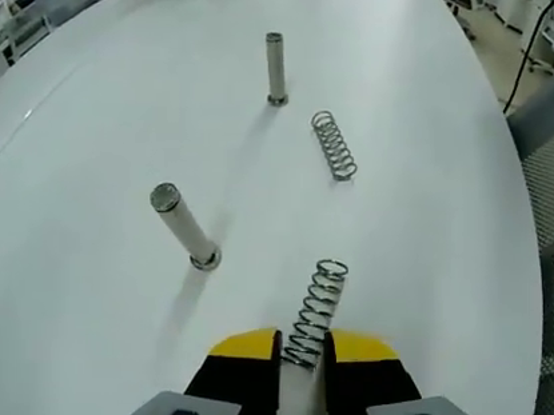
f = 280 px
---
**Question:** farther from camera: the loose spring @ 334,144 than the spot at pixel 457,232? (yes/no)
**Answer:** Yes.

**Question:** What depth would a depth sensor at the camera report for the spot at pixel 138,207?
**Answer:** 16.8 cm.

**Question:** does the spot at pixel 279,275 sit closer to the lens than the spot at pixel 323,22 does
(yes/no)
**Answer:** Yes.

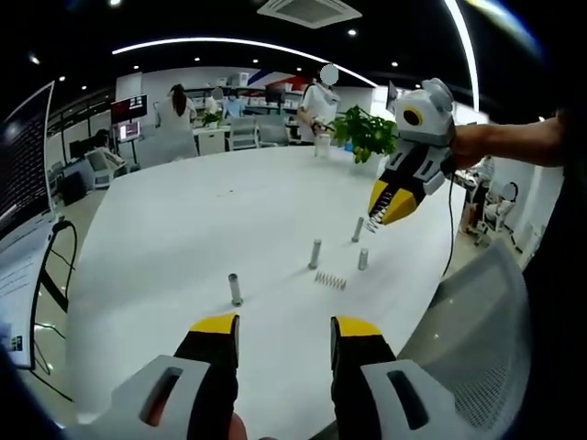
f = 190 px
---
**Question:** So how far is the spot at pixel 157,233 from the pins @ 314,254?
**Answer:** 35.5 cm.

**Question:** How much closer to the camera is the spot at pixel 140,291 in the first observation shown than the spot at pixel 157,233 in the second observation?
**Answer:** 23.9 cm.

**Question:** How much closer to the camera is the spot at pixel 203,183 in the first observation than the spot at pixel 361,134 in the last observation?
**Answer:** 57.4 cm.

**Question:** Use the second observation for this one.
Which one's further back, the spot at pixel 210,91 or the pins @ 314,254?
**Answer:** The spot at pixel 210,91.

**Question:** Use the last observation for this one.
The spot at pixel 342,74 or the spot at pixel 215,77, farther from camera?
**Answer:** The spot at pixel 342,74.

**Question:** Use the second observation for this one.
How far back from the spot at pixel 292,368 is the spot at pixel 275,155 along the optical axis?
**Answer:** 87.0 cm.

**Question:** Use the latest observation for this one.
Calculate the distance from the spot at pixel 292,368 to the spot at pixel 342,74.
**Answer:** 691.8 cm.

